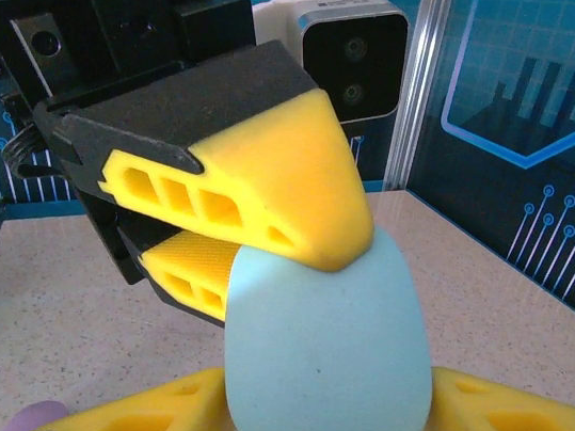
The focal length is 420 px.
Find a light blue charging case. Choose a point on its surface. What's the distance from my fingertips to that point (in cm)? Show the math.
Where the fingertips would meet: at (326, 388), depth ≈ 9.3 cm
Light blue charging case: at (330, 376), depth ≈ 7.5 cm
Forward = object depth − fingertip depth = 7.5 − 9.3 = -1.8 cm
Right of the fingertips ≈ 0.0 cm
Down from the fingertips ≈ -0.9 cm
Total distance = √(forward² + right² + down²) = √((-1.8)² + 0.0² + (-0.9)²) = 2.0 cm
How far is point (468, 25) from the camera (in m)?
0.730
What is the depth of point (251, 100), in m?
0.090
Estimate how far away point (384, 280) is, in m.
0.085
